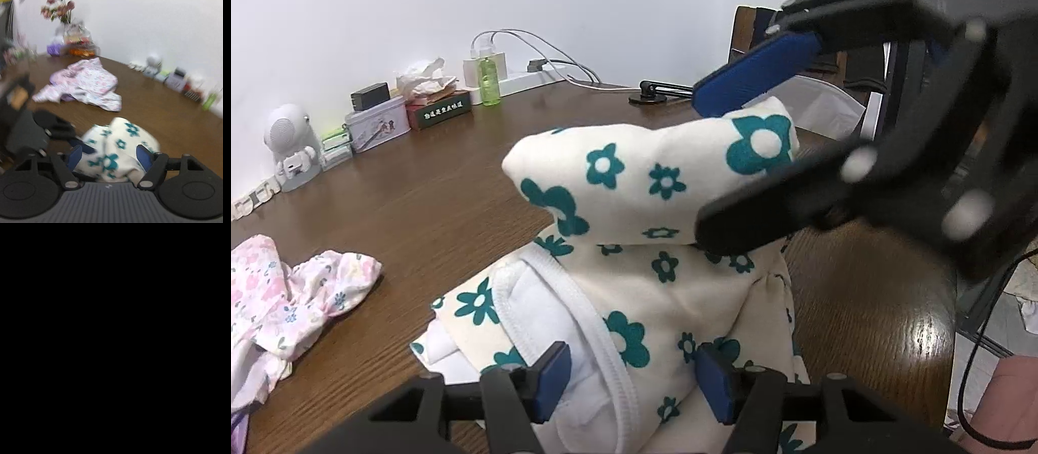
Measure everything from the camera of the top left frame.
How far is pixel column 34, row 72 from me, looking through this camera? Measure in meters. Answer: About 0.56 meters from the camera.
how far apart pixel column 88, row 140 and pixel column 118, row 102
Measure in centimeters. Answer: Around 18 centimeters.
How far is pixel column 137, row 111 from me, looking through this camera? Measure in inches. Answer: Depth: 16 inches.
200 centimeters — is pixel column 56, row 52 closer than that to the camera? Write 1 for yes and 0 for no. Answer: 1
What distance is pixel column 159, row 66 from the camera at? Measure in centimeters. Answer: Maybe 65 centimeters.
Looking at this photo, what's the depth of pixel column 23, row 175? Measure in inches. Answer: Roughly 2 inches.
